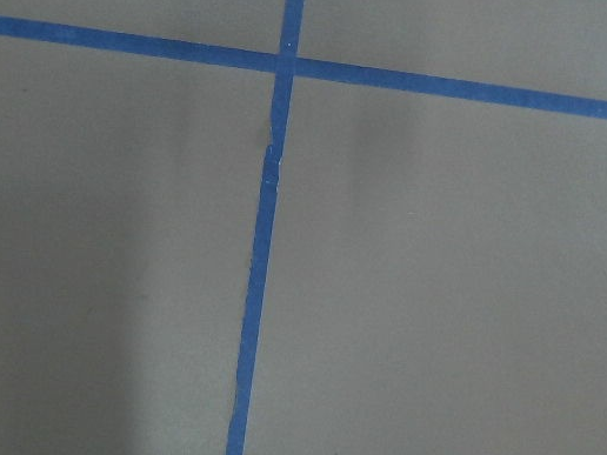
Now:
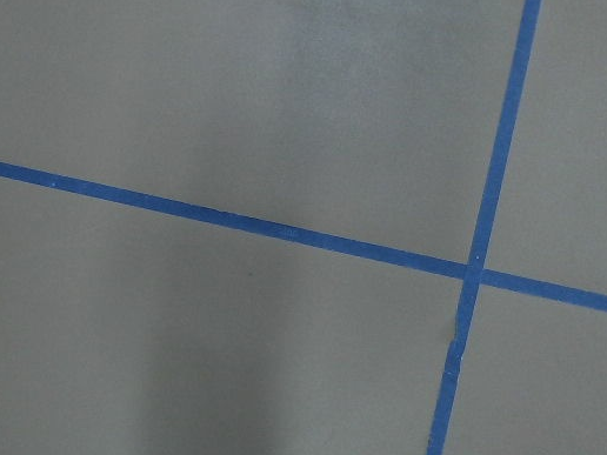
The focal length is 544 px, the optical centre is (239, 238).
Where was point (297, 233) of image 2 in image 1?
[75, 33]
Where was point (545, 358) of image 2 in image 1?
[369, 153]
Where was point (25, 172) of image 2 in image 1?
out of view
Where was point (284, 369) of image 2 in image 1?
[80, 200]
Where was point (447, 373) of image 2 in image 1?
[265, 182]
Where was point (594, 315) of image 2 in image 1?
[419, 100]
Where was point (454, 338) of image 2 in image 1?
[270, 141]
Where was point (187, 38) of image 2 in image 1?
out of view
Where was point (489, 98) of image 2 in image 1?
out of view
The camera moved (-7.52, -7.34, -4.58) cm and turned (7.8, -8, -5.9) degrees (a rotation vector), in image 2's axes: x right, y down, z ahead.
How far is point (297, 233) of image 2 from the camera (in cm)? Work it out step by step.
Same point in image 1: (75, 33)
Lens distortion: small
With the camera's turn undone = (75, 33) rotated by (-7.8, 8, 5.9) degrees = (176, 108)
Parallax in y = 108 - 233 = -125 px
Pixels from centre = 108 - 238 = -130 px
Depth = (focal length · move down - pixels from centre · move ahead) / parallax = (544 · (-7.34) - (-130) · (-4.58)) / (-125) = (-3992.96 - 595.4) / (-125) = -4588.36 / (-125) = 36.7 cm
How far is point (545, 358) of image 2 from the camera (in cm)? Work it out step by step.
Same point in image 1: (369, 153)
Lens distortion: small
With the camera's turn undone = (369, 153) rotated by (-7.8, 8, 5.9) degrees = (455, 244)
Parallax in y = 244 - 358 = -114 px
Pixels from centre = 244 - 238 = 6 px
Depth = (focal length · move down - pixels from centre · move ahead) / parallax = (544 · (-7.34) - 6 · (-4.58)) / (-114) = (-3992.96 - (-27.48)) / (-114) = -3965.48 / (-114) = 34.8 cm
